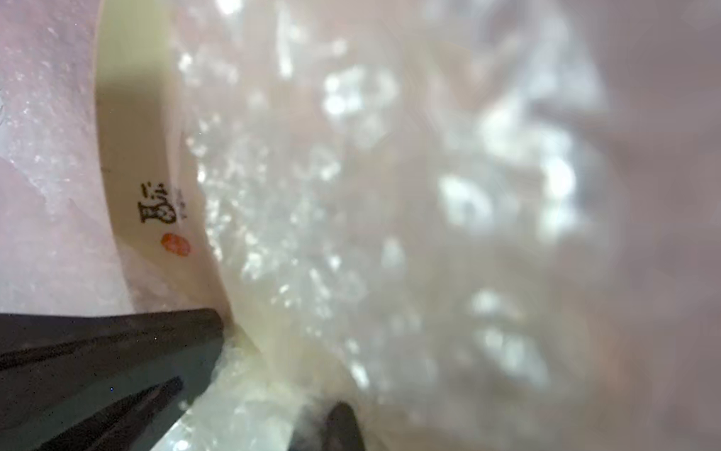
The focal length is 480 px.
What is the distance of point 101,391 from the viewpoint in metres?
0.115

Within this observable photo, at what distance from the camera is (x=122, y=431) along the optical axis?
13.2cm

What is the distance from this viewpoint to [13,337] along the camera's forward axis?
109 millimetres

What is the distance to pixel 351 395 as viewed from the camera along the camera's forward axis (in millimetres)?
106

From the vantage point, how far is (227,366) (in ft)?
0.458

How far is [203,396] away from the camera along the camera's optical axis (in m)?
0.150

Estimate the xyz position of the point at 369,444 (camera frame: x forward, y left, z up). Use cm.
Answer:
(10.6, -0.1, -4.2)

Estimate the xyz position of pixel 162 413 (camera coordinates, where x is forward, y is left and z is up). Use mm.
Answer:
(136, 56, -48)

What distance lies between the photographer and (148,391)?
136 mm

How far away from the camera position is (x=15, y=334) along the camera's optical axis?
0.110m

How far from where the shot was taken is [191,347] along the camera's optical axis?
129 mm

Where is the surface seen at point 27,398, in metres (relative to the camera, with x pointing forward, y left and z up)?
(0.102, 0.072, -0.034)
